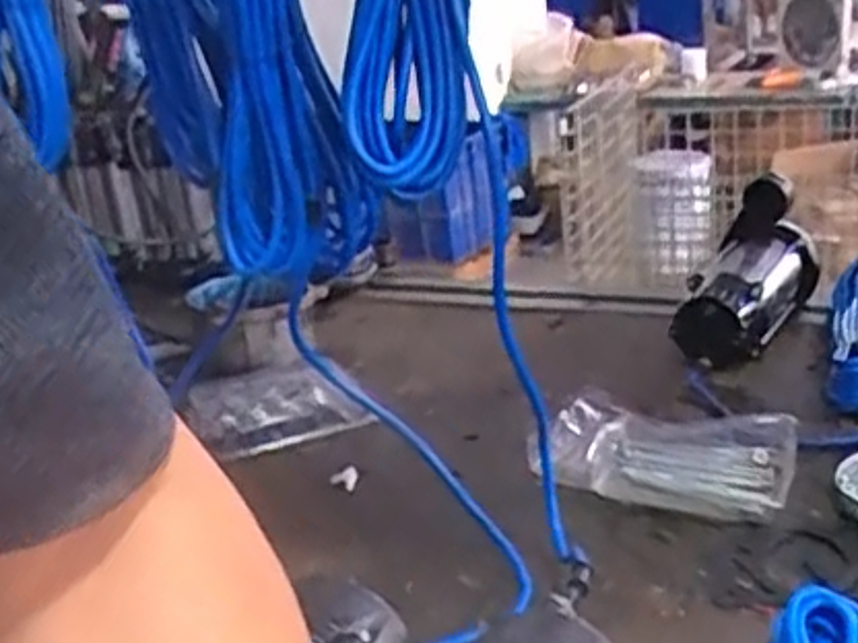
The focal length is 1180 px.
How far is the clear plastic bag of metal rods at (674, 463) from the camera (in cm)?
106.1
